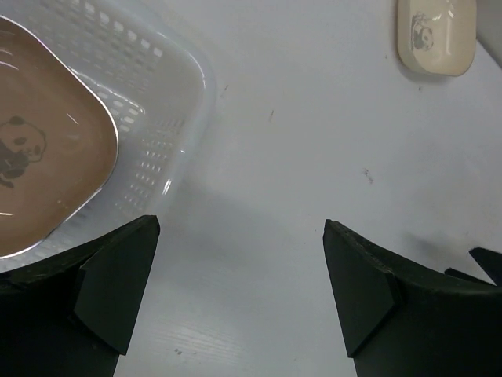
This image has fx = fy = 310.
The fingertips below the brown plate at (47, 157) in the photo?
yes
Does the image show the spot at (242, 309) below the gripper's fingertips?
yes
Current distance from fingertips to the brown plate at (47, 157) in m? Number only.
0.170
